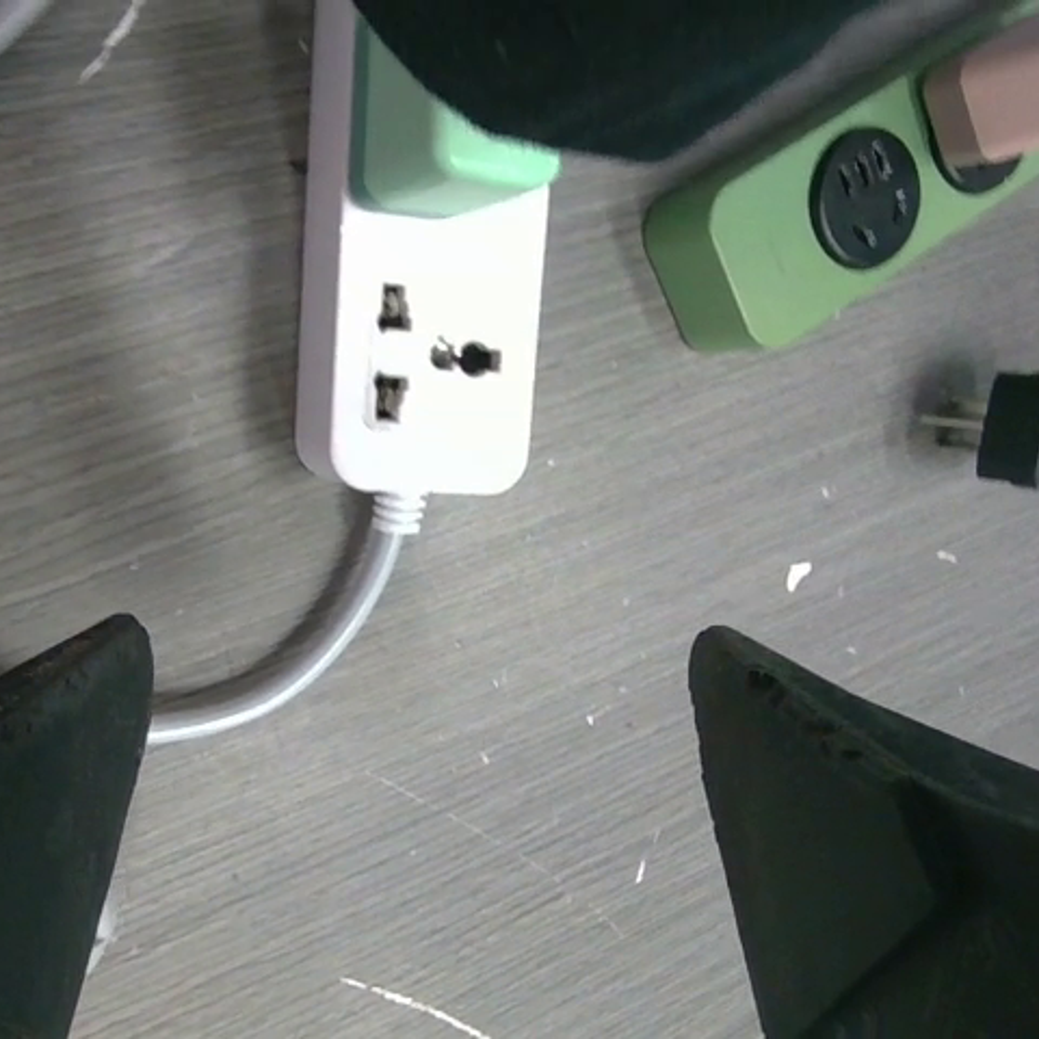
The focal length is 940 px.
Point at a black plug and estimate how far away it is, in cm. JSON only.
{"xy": [1016, 427], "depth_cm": 27.1}
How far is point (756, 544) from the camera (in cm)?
28.8
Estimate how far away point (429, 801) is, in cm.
26.3
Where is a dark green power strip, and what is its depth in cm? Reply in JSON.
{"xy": [754, 280], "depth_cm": 23.7}
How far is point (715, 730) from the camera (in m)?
0.13
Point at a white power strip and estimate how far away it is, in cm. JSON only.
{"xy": [423, 286], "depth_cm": 20.4}
